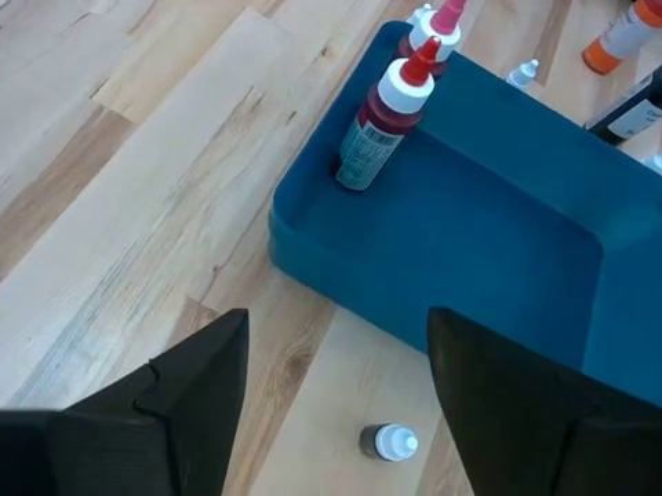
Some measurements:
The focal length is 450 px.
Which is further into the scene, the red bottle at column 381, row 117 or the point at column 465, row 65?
point at column 465, row 65

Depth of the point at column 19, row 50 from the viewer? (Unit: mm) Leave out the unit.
288

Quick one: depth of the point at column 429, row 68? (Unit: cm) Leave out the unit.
23.7

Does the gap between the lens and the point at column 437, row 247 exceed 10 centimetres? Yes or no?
Yes.

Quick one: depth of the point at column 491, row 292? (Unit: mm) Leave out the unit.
330

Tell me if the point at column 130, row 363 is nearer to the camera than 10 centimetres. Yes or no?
No.

